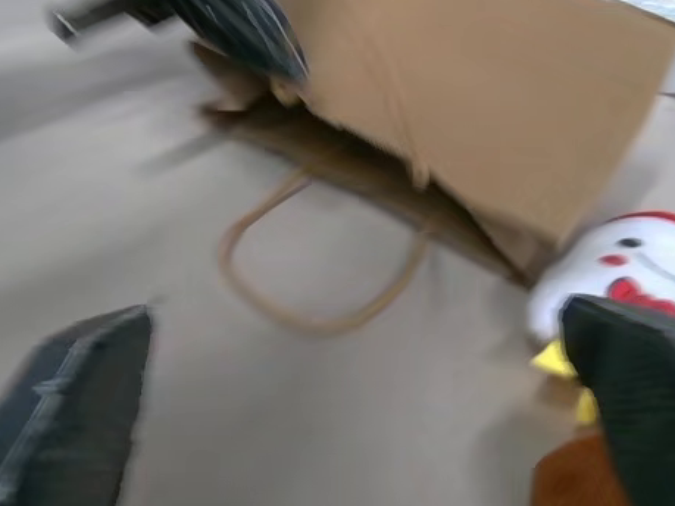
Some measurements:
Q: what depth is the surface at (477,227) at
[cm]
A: 29.2 cm.
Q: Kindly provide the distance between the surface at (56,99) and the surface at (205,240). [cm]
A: 13.6 cm.
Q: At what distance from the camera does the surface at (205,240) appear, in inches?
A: 10.0 in.
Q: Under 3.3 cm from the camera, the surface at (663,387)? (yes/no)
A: No.
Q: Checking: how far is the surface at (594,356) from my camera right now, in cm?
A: 9.5 cm.
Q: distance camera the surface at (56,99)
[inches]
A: 12.2 in.
